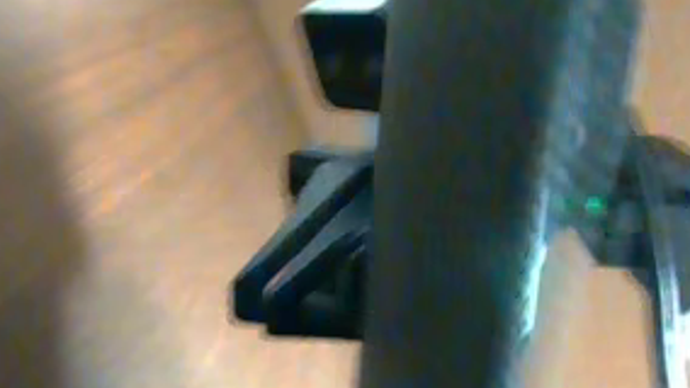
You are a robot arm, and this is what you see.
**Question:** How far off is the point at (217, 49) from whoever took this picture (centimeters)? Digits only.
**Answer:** 63.6

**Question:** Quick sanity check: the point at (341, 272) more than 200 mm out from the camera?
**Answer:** yes

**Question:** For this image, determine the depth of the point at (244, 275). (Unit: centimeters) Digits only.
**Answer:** 25.3

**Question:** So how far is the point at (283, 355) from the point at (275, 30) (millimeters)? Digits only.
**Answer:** 507

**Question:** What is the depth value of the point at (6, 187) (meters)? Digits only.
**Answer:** 0.273

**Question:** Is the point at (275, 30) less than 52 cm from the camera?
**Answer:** no

